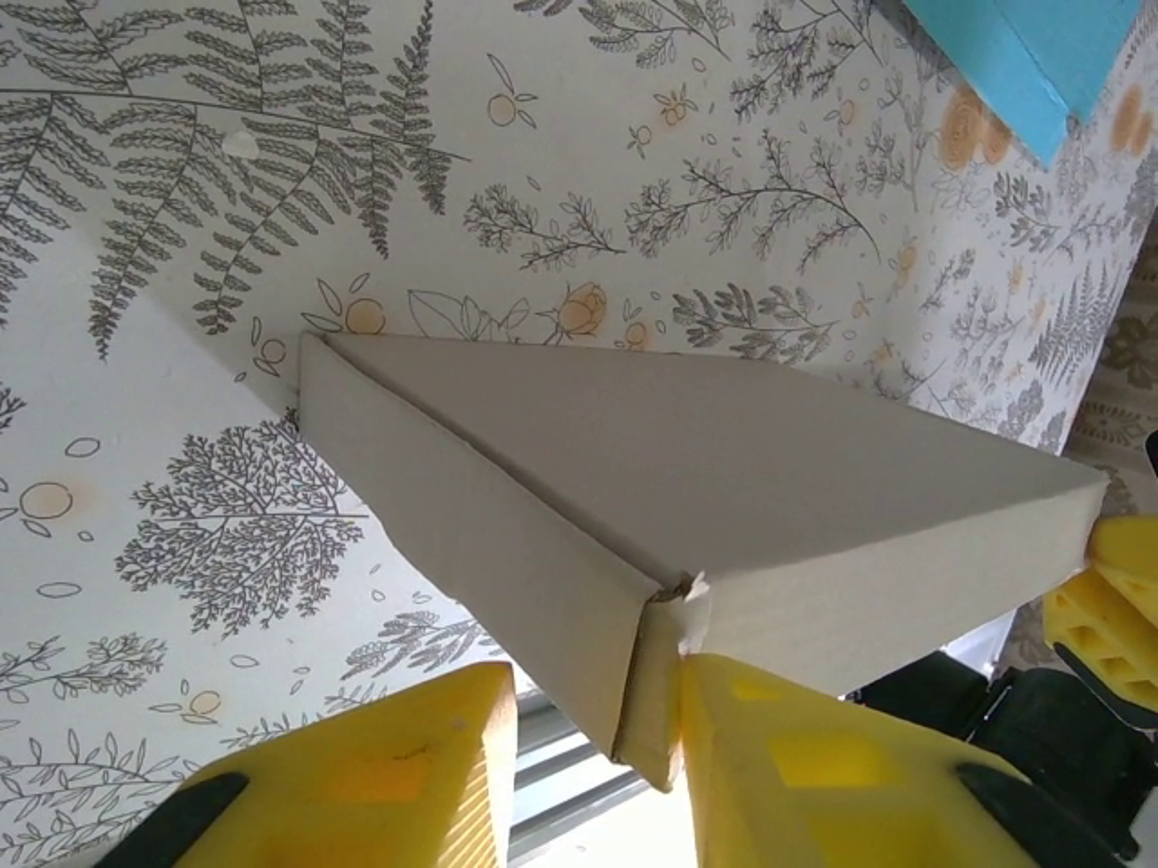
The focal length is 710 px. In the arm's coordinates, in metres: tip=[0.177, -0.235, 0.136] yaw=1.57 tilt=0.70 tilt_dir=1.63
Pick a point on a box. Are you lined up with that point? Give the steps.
Box: pixel (628, 510)
Going straight down, the gripper lands at: (569, 668)
Gap right in the image ≈ 0.017 m
Gap up in the image ≈ 0.017 m
Image right, in the arm's axes = (cos(yaw), sin(yaw)) = (cos(1.57), sin(1.57)) = (0.001, 1.000)
Image up, in the arm's axes = (-sin(yaw), cos(yaw)) = (-1.000, 0.001)
Move = gap right × image right + gap up × image up = 0.017 × (0.001, 1.000) + 0.017 × (-1.000, 0.001) = (-0.017, 0.017) m
New position = tip + move = (0.177, -0.235) + (-0.017, 0.017) = (0.160, -0.218) m
Distance to move = √((-0.017)² + 0.017²) = 0.024 m
Lined up (within 0.02 m)? 0.024 ≥ 0.02, so no
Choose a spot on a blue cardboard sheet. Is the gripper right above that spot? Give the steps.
Blue cardboard sheet: pixel (1035, 58)
Going straight down, the gripper lands at: (569, 668)
Gap right in the image ≈ 0.353 m
Gap up in the image ≈ 0.095 m
Image right, in the arm's axes = (cos(yaw), sin(yaw)) = (cos(1.57), sin(1.57)) = (0.001, 1.000)
Image up, in the arm's axes = (-sin(yaw), cos(yaw)) = (-1.000, 0.001)
Move = gap right × image right + gap up × image up = 0.353 × (0.001, 1.000) + 0.095 × (-1.000, 0.001) = (-0.095, 0.353) m
New position = tip + move = (0.177, -0.235) + (-0.095, 0.353) = (0.082, 0.118) m
Distance to move = √((-0.095)² + 0.353²) = 0.366 m
Lined up (within 0.02 m)? 0.366 ≥ 0.02, so no
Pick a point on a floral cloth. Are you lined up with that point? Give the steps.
Floral cloth: pixel (749, 179)
Going straight down, the gripper lands at: (569, 668)
Gap right in the image ≈ 0.174 m
Gap up in the image ≈ 0.051 m
Image right, in the arm's axes = (cos(yaw), sin(yaw)) = (cos(1.57), sin(1.57)) = (0.001, 1.000)
Image up, in the arm's axes = (-sin(yaw), cos(yaw)) = (-1.000, 0.001)
Move = gap right × image right + gap up × image up = 0.174 × (0.001, 1.000) + 0.051 × (-1.000, 0.001) = (-0.051, 0.174) m
New position = tip + move = (0.177, -0.235) + (-0.051, 0.174) = (0.126, -0.061) m
Distance to move = √((-0.051)² + 0.174²) = 0.181 m
Lined up (within 0.02 m)? 0.181 ≥ 0.02, so no
